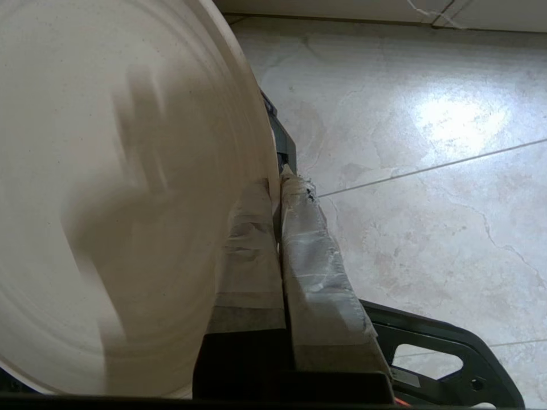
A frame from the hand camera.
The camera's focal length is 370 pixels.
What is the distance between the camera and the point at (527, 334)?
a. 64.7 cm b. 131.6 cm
a
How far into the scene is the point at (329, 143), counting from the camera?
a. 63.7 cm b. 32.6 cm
a
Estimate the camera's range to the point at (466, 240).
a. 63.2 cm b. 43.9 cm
a
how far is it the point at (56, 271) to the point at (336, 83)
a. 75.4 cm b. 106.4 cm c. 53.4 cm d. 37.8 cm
c
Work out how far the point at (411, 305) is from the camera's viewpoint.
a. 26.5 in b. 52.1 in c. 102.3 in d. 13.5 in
a
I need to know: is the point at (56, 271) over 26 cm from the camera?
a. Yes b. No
b
